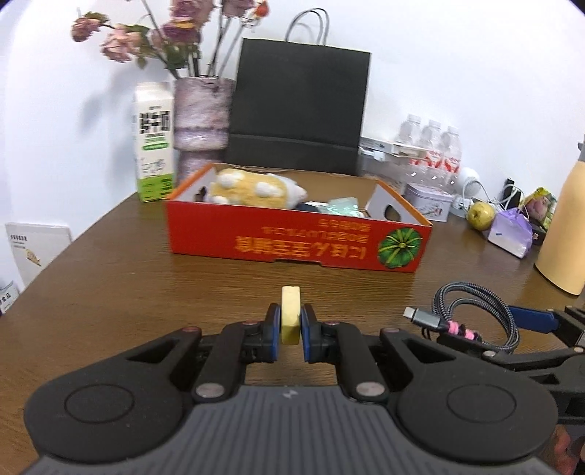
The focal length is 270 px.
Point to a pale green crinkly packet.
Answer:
(342, 208)

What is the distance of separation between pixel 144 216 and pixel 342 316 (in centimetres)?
35.6

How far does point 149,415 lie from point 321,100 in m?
0.525

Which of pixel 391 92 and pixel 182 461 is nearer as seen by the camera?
pixel 182 461

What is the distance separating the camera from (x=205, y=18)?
1.051ft

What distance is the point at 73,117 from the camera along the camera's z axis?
513 millimetres

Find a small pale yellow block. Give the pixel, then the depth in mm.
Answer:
[290,314], 131 mm

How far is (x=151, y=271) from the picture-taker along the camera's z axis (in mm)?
285

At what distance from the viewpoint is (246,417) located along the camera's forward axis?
4.9 centimetres

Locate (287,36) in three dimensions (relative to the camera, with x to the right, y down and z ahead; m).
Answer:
(-0.009, -0.457, 0.477)

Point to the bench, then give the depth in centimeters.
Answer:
(109,285), 25.0 centimeters

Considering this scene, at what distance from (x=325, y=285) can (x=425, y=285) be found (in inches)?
5.35

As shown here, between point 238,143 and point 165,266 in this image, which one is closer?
point 165,266

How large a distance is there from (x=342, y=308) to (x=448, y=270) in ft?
0.682

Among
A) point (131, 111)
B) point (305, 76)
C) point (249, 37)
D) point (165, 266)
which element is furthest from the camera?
point (131, 111)

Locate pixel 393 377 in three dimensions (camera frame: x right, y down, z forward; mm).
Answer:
(32, 42, 74)

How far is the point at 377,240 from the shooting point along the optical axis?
0.315 m

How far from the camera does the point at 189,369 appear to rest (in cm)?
7.5

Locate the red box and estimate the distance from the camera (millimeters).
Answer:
[298, 239], 312 millimeters

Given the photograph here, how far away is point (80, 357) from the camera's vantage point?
0.529 feet

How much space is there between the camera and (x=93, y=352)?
0.171m
